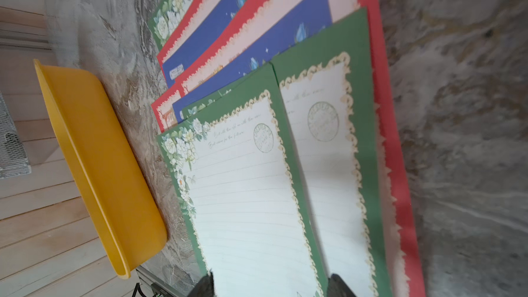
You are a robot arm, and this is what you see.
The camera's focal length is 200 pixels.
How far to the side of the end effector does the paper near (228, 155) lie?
Left by 4 cm

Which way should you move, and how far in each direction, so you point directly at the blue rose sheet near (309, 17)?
Right by 2 cm / up by 11 cm

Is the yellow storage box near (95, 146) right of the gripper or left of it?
Left

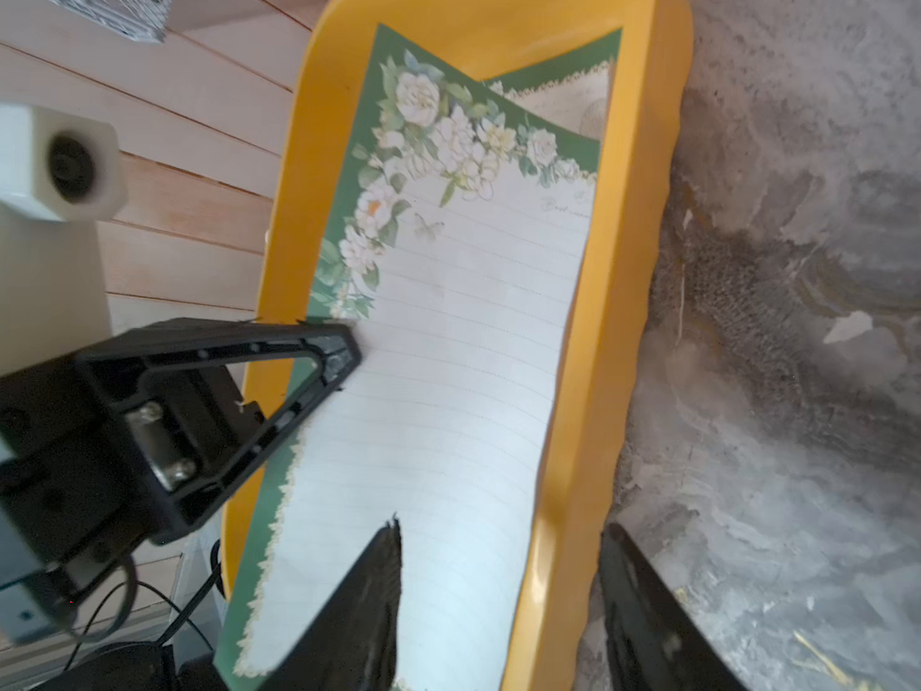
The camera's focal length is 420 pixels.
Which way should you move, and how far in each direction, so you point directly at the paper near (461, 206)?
Left by 2 cm / up by 5 cm

